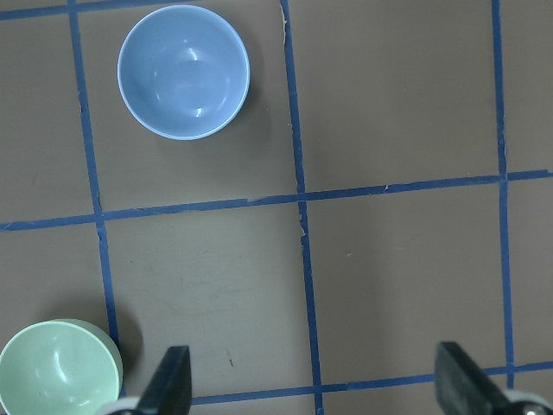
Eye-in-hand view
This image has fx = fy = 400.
camera to point (411, 307) distance pls
49.1 cm
How far is point (411, 307) from point (17, 152)?
50.7 cm
From the viewpoint of this shot, is point (181, 141) under 70 cm away? Return a boolean.
true
